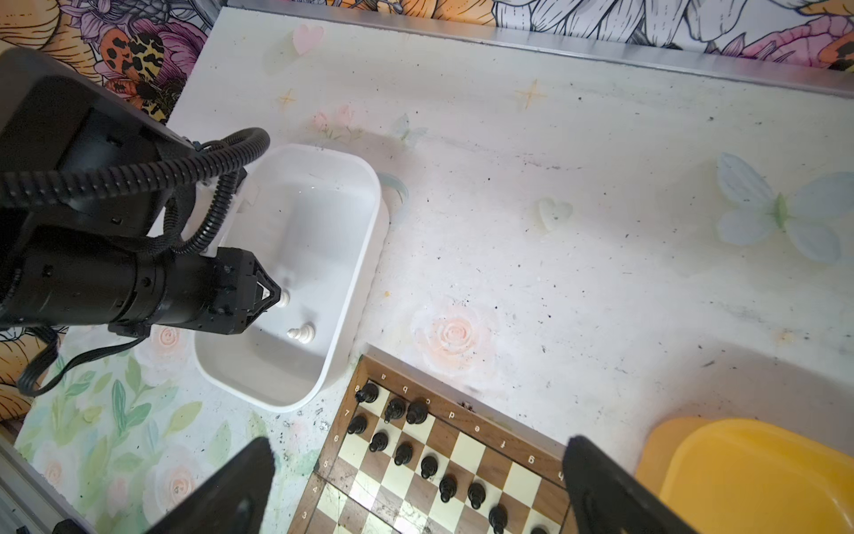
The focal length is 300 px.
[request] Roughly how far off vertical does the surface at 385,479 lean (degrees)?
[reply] 90
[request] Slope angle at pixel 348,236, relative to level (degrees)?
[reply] 1
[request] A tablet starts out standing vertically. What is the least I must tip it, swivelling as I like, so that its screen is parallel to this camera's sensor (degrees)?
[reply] 72
